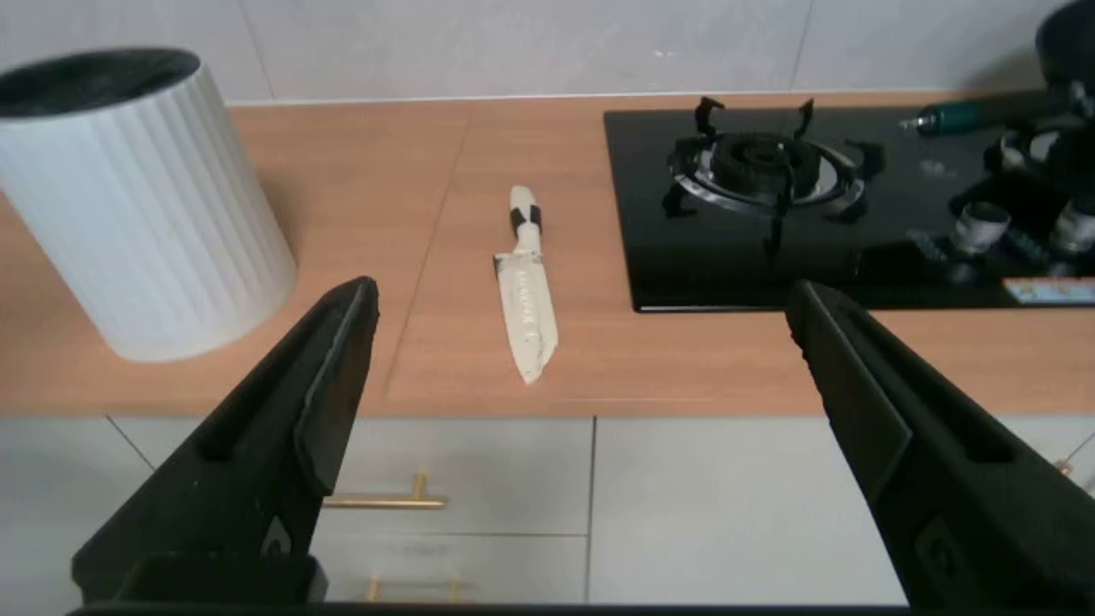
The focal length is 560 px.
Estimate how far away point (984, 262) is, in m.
0.499
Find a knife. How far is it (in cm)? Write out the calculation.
Position in the image: (526, 307)
Opposite edges: (497, 288), (548, 281)
Apparent size = √((548 − 497)² + (288 − 281)²) = 51 px
Actual size ≈ 4.4 cm
Distance from the camera = focal length × actual size ÷ apparent size = 560 × 4.4 ÷ 51 = 48.3 cm
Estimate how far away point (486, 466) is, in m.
0.482
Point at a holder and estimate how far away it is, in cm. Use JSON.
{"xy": [144, 195], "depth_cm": 36.2}
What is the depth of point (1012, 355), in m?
0.424
